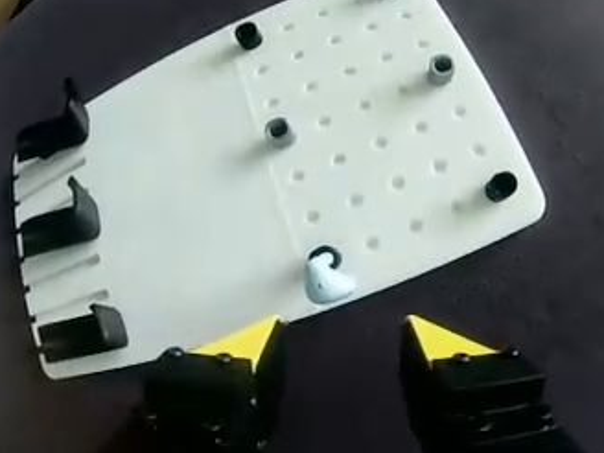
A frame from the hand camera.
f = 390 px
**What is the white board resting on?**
A dark surface

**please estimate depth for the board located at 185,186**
18.8cm

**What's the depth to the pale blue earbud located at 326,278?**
13.2cm

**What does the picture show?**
A white board with small holes, dark pegs and black clips lies on a dark surface, with a pale blue earbud-like object on it and a gripper's yellow-tipped jaws in front.

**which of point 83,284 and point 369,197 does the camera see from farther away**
point 83,284

